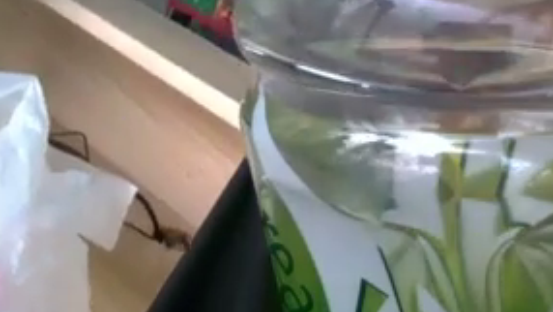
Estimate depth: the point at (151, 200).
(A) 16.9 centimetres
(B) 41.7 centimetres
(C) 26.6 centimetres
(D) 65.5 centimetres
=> (D)
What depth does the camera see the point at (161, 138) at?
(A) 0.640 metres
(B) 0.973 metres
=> (A)
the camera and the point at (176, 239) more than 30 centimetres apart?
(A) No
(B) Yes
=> (B)
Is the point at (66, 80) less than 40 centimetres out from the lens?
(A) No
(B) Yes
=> (A)
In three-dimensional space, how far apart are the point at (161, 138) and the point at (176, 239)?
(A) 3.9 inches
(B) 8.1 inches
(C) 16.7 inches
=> (A)
